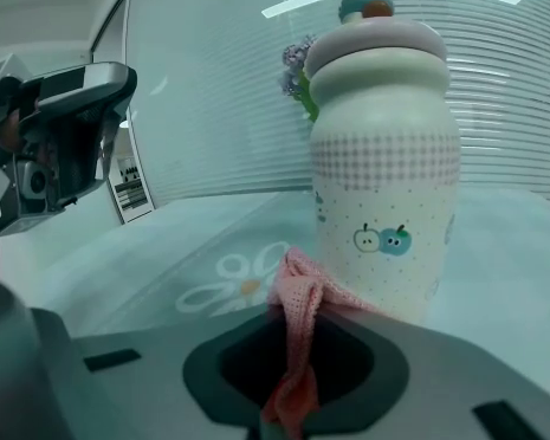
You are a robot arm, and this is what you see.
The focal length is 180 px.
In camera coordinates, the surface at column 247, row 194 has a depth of 22.8 in.
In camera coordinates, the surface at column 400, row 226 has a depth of 2.2 in.
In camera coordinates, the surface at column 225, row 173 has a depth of 24.4 in.
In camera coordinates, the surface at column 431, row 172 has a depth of 1.9 in.
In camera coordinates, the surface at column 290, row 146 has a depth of 18.7 in.
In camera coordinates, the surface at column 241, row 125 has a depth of 20.3 in.
